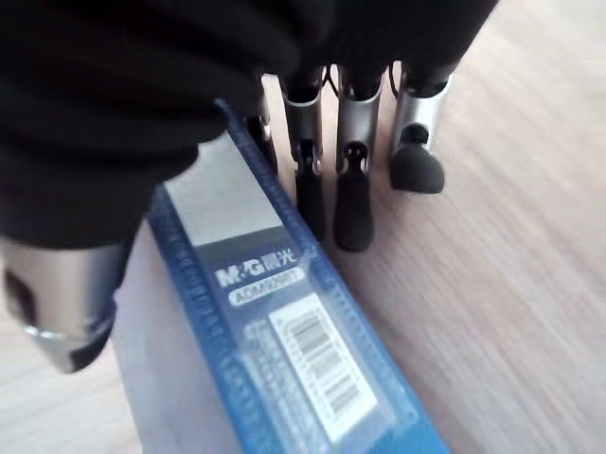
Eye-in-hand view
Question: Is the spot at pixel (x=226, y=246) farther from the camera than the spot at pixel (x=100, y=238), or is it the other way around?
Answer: The spot at pixel (x=226, y=246), I'd say.

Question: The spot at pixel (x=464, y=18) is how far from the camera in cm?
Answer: Depth: 6.8cm.

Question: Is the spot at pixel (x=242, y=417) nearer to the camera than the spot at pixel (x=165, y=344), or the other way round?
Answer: That's the spot at pixel (x=242, y=417).

